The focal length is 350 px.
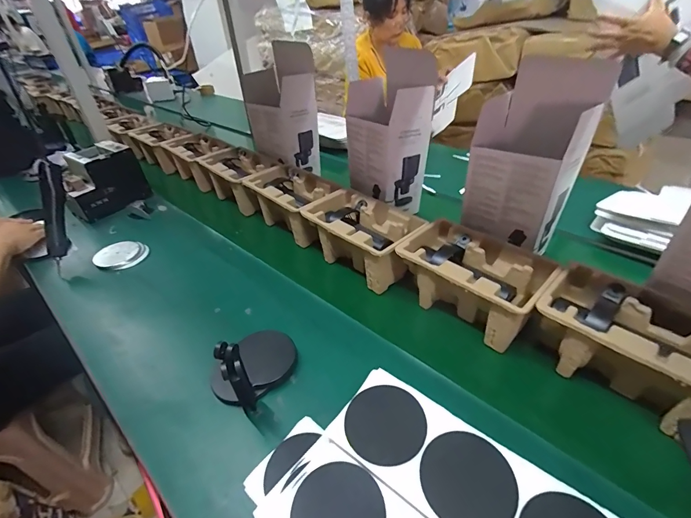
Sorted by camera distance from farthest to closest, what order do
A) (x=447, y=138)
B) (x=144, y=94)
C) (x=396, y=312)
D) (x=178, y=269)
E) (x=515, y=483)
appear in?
(x=144, y=94), (x=447, y=138), (x=178, y=269), (x=396, y=312), (x=515, y=483)

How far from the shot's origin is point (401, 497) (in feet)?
1.165

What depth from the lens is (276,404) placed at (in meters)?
0.486

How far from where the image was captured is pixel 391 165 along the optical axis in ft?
2.562

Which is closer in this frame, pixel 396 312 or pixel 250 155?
pixel 396 312

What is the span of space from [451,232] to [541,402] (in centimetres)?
30.5

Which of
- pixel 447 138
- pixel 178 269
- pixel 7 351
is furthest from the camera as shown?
pixel 447 138

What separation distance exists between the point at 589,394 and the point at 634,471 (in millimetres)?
95

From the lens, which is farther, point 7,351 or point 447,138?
point 447,138

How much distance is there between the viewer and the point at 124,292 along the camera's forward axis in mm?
716

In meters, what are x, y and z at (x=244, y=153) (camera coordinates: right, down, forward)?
(-0.289, -0.302, 0.986)

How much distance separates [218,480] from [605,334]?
1.663 ft

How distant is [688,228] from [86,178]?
4.152ft

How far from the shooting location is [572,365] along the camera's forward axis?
0.483 m

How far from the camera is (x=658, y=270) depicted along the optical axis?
51.6cm

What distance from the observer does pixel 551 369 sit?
51.5 cm

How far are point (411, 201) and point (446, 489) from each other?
63.9 centimetres

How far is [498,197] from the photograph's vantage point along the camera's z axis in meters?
0.643

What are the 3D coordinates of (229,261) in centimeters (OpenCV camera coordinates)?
(-25.5, 0.6, 75.8)

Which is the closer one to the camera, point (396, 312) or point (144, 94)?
point (396, 312)

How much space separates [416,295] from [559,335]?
0.773 ft

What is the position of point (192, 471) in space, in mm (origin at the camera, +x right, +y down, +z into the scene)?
(-190, 265, 430)

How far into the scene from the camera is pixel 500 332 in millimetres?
521
